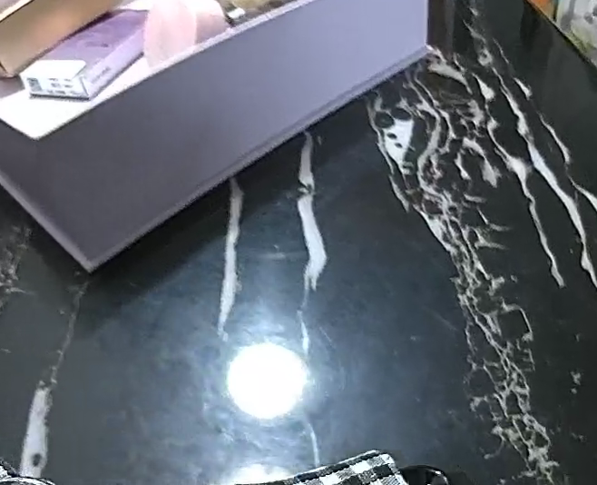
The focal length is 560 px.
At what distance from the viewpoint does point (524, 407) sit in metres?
0.149

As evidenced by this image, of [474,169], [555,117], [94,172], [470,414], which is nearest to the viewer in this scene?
[470,414]

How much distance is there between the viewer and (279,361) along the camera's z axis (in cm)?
16.4

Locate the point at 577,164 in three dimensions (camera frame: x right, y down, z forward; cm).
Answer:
(12.5, -3.7, 22.6)

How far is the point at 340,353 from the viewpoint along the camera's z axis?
0.541ft

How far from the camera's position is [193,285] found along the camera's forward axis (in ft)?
0.612

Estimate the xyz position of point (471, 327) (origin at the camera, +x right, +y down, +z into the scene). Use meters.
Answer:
(0.055, 0.025, 0.169)

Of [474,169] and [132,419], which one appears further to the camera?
[474,169]

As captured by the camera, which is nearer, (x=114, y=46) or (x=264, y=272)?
(x=264, y=272)

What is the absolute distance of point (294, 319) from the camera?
175 mm

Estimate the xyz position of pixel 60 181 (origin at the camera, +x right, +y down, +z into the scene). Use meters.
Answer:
(-0.076, -0.021, 0.169)

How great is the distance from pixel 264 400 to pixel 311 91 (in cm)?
14.0

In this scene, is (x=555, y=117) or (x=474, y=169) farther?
(x=555, y=117)

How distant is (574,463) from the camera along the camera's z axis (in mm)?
135

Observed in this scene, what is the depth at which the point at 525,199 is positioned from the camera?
21.1 centimetres

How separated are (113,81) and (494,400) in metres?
0.247

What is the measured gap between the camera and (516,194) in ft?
0.698

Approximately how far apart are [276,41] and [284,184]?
0.188ft

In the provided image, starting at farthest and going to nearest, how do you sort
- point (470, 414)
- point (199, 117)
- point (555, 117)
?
point (555, 117)
point (199, 117)
point (470, 414)

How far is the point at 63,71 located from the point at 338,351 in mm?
216

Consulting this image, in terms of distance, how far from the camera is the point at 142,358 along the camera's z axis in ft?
0.547

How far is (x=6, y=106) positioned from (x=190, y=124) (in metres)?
0.160

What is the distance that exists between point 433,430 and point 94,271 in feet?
0.423
